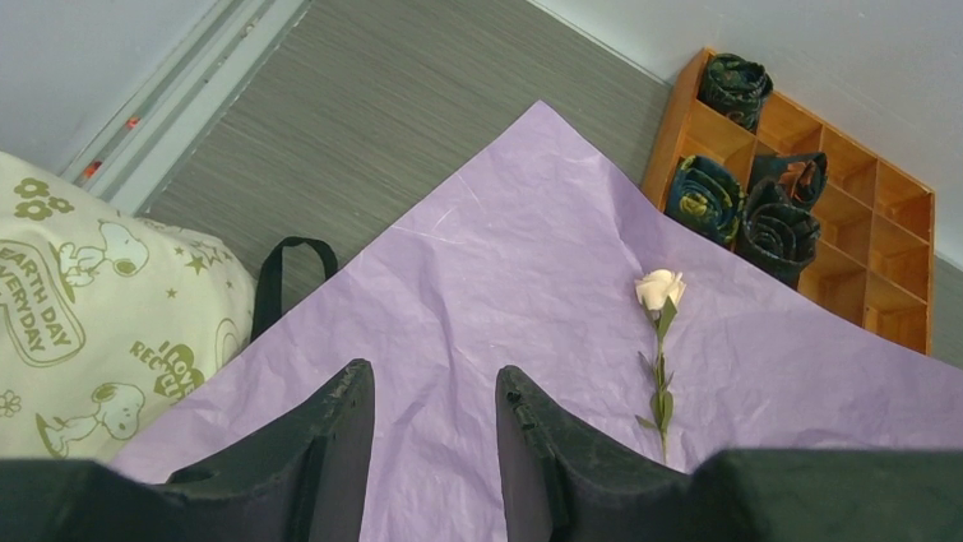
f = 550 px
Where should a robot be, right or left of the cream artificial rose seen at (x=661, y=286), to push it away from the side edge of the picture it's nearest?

Right.

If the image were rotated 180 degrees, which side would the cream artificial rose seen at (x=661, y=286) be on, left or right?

Left.

